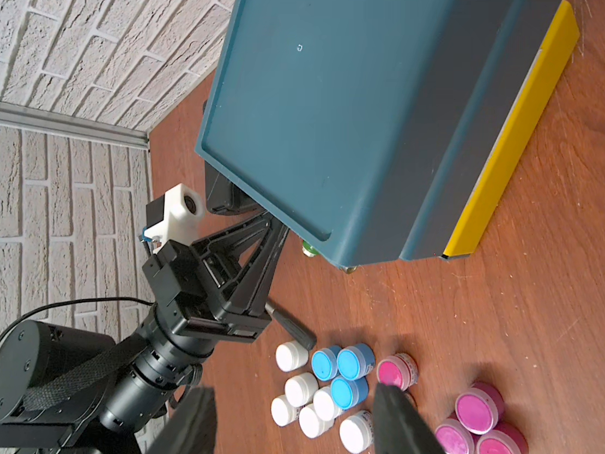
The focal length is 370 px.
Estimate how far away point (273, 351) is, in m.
0.56
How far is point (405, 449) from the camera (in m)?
0.08
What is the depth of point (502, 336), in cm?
34.6
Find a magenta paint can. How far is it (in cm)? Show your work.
Pixel: (395, 371)
Edge pixels: (378, 363), (418, 376)
Span in the image = √((418 - 378)² + (376 - 363)²) = 42 px
True span ≈ 4.3 cm
Depth = focal length · true span / span in the image = 370 · 4.3 / 42 = 37.9 cm
